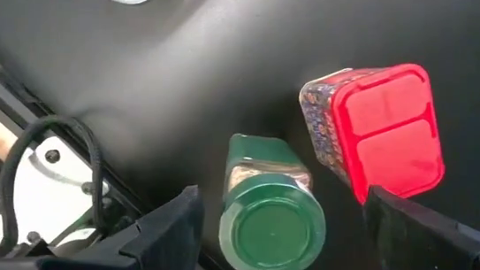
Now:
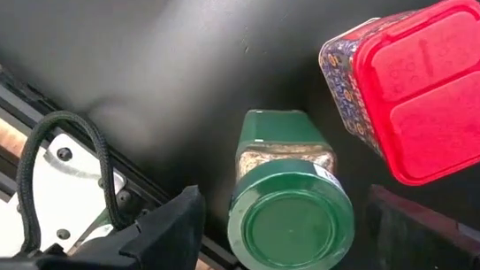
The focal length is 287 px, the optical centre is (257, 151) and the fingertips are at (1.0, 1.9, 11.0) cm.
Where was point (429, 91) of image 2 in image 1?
[387, 131]
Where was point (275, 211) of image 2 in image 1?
[262, 215]
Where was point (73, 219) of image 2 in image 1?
[51, 222]
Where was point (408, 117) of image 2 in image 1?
[371, 150]
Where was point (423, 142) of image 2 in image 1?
[381, 171]
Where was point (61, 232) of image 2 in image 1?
[31, 234]
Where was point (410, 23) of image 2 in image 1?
[376, 78]
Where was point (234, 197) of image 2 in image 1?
[227, 203]
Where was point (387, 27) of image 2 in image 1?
[359, 78]
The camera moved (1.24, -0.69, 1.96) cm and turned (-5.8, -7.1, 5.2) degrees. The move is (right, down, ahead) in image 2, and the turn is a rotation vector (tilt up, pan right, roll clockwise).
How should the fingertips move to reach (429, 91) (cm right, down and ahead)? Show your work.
Match in image 1: (387, 131)
Lens distortion: small
With the camera's turn undone = (387, 131) rotated by (5.8, 7.1, -5.2) degrees = (431, 85)
Shift in y = 85 - 91 = -6 px, too small to triangulate
Depth ~ 11.0 cm
Right of the camera = (x - centre x) * depth / focal length = (429 - 257) * 11.0 / 287 = 6.6 cm
Down from the camera = (y - centre y) * depth / focal length = (91 - 151) * 11.0 / 287 = -2.3 cm
Offset = (right, down, depth) - fingertips = (6.6, -2.3, 11.0) - (1.0, 1.9, 11.0) = (5.6, -4.2, 0.0) cm
Between the fingers? no
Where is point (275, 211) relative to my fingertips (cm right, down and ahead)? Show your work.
Match in image 1: (262, 215)
Lens distortion: small
With the camera's turn undone = (262, 215) rotated by (5.8, 7.1, -5.2) degrees = (302, 183)
Shift in y = 183 - 211 = -28 px
Pixels from centre = 183 - 151 = 32 px
Depth = (focal length * move down - pixels from centre * move ahead) / shift = (287 * (-0.69) - 32 * 1.96) / (-28) = (-198.03 - 62.72) / (-28) = -260.75 / (-28) = 9.3 cm
Right of the camera = (x - centre x) * depth / focal length = (275 - 257) * 9.3 / 287 = 0.6 cm
Down from the camera = (y - centre y) * depth / focal length = (211 - 151) * 9.3 / 287 = 1.9 cm
Offset = (right, down, depth) - fingertips = (0.6, 1.9, 9.3) - (1.0, 1.9, 11.0) = (-0.4, 0.0, -1.7) cm
Between the fingers? yes
